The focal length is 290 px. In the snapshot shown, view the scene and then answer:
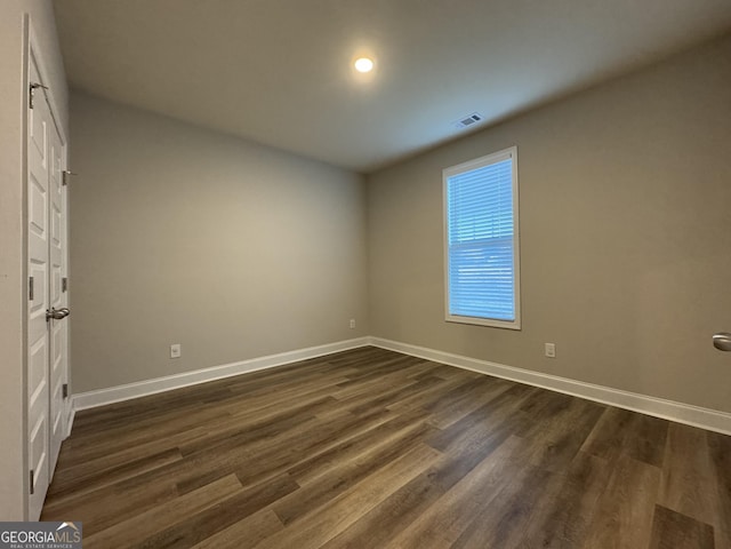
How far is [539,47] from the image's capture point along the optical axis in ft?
6.75

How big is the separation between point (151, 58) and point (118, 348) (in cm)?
239

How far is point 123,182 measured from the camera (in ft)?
8.79

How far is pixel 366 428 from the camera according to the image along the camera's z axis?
2.11 meters

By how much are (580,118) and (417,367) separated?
9.67ft

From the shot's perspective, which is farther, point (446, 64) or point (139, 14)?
point (446, 64)

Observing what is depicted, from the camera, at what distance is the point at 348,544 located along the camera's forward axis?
119 centimetres

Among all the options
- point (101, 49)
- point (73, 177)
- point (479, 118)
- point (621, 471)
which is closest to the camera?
point (621, 471)

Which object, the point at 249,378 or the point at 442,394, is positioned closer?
the point at 442,394

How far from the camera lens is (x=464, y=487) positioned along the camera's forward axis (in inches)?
59.7

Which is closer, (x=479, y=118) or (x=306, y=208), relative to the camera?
(x=479, y=118)

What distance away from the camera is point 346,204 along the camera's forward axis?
444 centimetres

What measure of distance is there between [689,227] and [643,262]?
0.35 m

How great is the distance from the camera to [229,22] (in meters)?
1.85

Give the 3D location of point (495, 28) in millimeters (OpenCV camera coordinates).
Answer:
(844, -1602, 1903)

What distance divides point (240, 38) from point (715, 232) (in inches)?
139

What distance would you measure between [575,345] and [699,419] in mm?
834

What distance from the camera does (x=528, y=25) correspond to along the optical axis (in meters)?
1.89

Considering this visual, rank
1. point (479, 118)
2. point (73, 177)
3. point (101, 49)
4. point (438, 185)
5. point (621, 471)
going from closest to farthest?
point (621, 471) → point (101, 49) → point (73, 177) → point (479, 118) → point (438, 185)

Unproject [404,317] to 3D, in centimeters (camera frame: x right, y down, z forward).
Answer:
(56, 61, 418)

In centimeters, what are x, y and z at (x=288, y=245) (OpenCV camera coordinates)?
(-100, -38, 379)

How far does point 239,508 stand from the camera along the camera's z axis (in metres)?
1.39

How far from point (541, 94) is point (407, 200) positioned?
190cm
